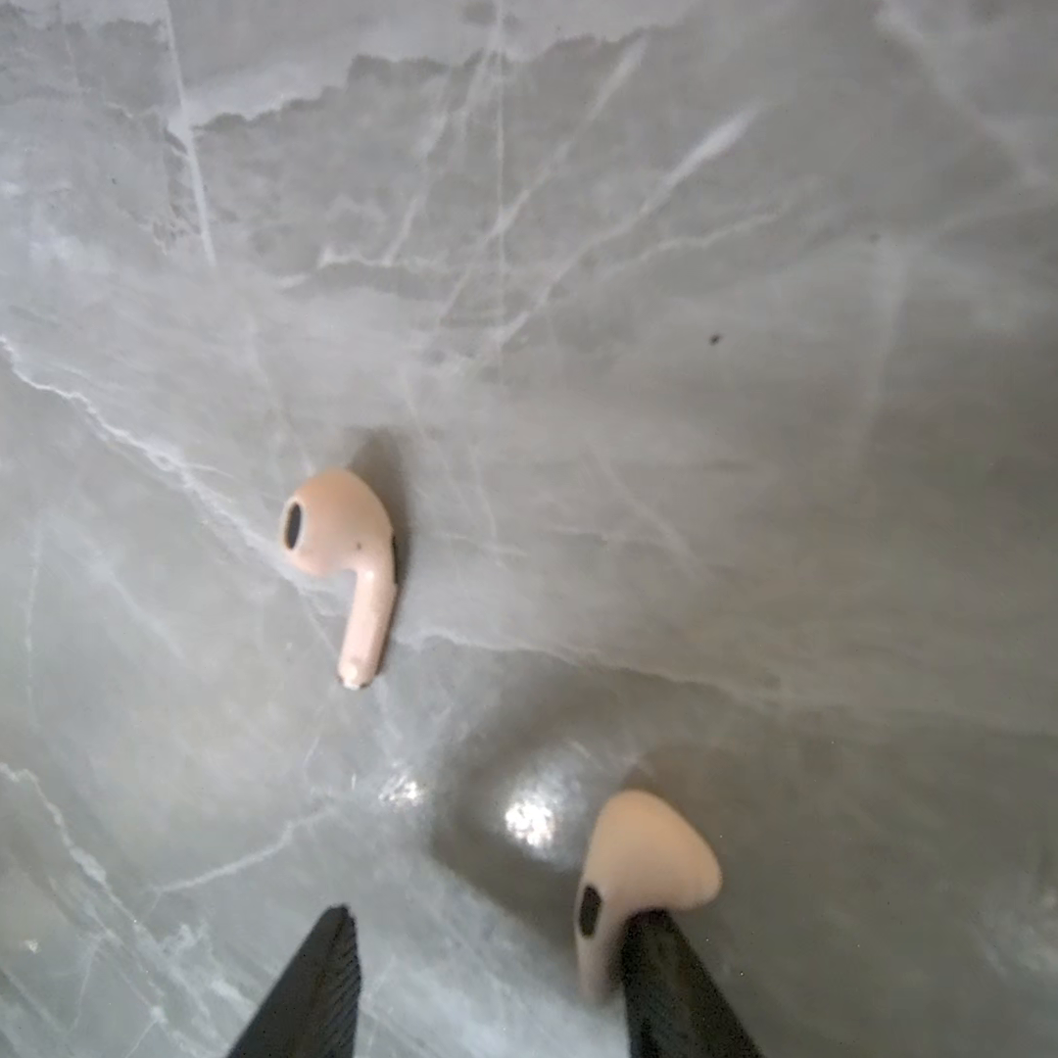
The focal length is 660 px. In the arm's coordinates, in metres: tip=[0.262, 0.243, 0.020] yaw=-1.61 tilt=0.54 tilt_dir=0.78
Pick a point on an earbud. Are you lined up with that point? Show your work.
Earbud: pixel (337, 529)
Where the gripper would land: (512, 901)
Gap right in the image ~ -0.022 m
Gap up in the image ~ 0.055 m
Image right, in the arm's axes = (cos(yaw), sin(yaw)) = (cos(-1.61), sin(-1.61)) = (-0.039, -0.999)
Image up, in the arm's axes = (-sin(yaw), cos(yaw)) = (0.999, -0.039)
Move = gap right * image right + gap up * image up = -0.022 * (-0.039, -0.999) + 0.055 * (0.999, -0.039) = (0.056, 0.020) m
New position = tip + move = (0.262, 0.243) + (0.056, 0.020) = (0.318, 0.263) m
Length of the move = sqrt(0.056**2 + 0.020**2) = 0.059 m
Lined up (within 0.02 m)? 0.059 >= 0.02, so no
